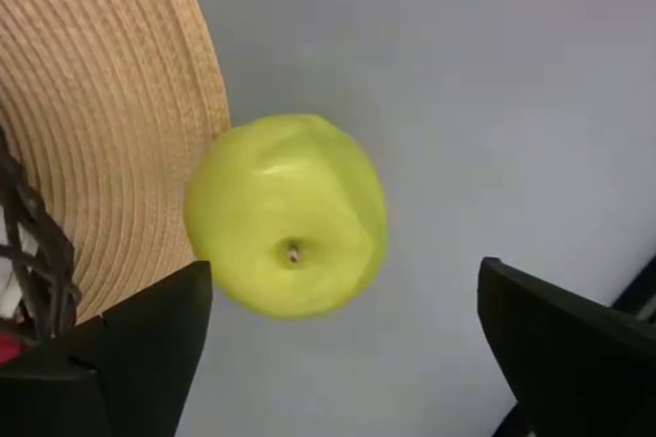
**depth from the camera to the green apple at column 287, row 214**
13.4 cm.

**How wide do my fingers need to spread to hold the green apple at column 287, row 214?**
6.9 cm.

